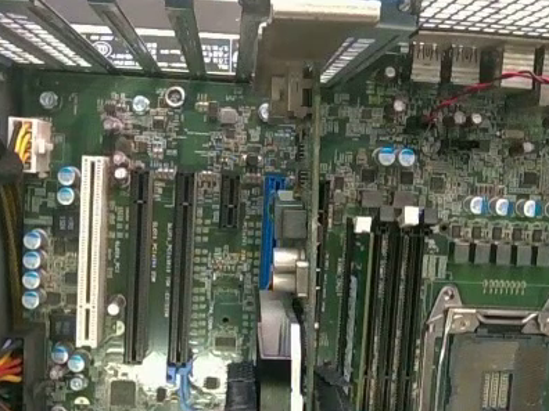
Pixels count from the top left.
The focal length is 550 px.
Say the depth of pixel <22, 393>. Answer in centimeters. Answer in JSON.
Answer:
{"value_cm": 22.9}
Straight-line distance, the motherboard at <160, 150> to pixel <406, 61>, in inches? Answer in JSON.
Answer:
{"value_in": 4.7}
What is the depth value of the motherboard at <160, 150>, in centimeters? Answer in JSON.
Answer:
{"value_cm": 25.1}
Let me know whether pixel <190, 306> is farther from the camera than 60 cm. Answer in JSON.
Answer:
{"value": false}
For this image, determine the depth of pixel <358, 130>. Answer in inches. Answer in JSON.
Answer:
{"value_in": 10.2}
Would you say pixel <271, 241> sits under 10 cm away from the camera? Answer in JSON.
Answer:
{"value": false}
